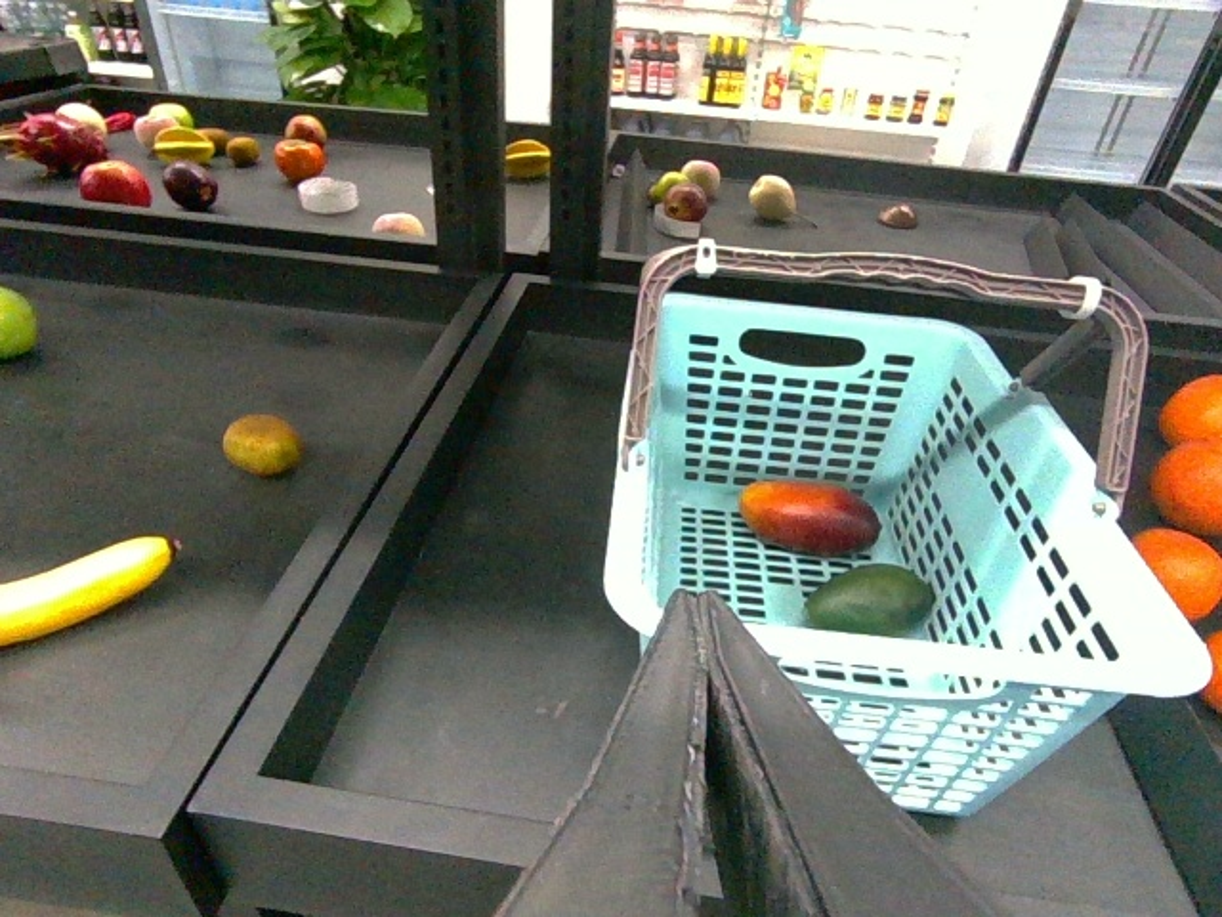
Prompt: Suppose a toss meant for the banana at column 79, row 585 hit the mango at column 812, row 516 instead. Did it go wide to the left or right of the target, as seen by the camera?
A) right
B) left
Response: A

Prompt: If every pixel's y were replaced by height minus y, which side would the avocado at column 869, row 597 land on, right or left?
A) left
B) right
Response: B

Prompt: From the viewpoint of someone facing the lens, which side is the banana at column 79, row 585 on when compared to the avocado at column 869, row 597, right or left?
A) right
B) left
Response: A

